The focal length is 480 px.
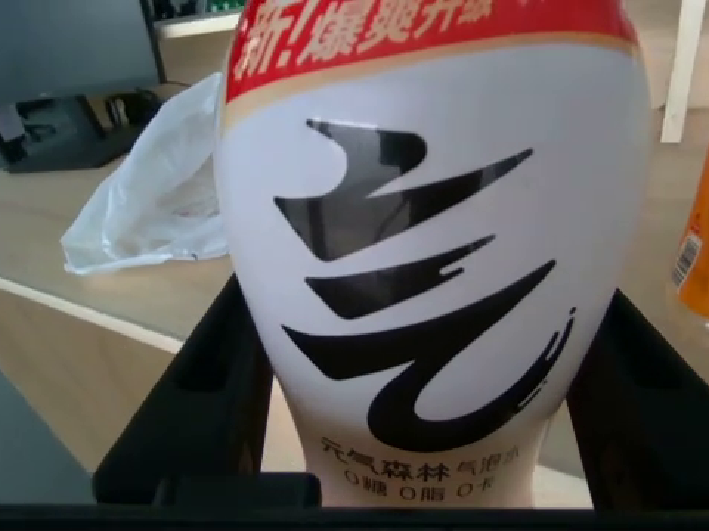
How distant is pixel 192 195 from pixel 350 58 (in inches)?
23.92

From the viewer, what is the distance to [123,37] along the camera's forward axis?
77.8 cm

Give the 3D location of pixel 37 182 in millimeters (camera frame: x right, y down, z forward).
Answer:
(-556, -147, 874)

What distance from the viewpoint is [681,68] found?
1.435 ft

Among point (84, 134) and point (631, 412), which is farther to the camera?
point (84, 134)

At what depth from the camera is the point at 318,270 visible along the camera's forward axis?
0.071 m

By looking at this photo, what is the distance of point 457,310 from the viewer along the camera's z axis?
0.227 feet

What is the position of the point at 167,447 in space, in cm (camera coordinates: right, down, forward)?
(-2.7, 2.6, 7.1)

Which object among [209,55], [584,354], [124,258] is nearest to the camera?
[584,354]

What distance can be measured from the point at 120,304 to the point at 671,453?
0.473 m

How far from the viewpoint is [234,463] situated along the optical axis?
2.93 inches

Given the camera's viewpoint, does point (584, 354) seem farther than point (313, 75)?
Yes

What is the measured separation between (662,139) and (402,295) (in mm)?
521

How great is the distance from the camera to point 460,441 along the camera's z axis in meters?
0.082

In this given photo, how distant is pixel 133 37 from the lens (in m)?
0.768

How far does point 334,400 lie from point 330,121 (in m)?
0.046

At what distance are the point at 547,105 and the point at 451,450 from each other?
58mm

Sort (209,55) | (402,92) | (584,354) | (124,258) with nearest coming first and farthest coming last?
(402,92)
(584,354)
(124,258)
(209,55)

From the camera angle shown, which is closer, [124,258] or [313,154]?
[313,154]

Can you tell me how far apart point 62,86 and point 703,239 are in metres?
0.997

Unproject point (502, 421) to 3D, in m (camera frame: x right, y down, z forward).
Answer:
(0.025, 0.027, 0.082)

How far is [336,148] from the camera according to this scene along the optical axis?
63 millimetres

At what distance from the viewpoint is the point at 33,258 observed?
59.1cm
